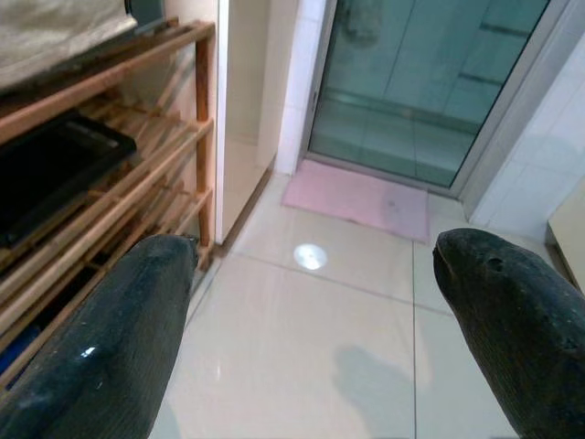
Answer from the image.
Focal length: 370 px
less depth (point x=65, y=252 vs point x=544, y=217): point x=65, y=252
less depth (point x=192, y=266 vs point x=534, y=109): point x=192, y=266
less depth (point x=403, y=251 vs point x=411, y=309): point x=411, y=309
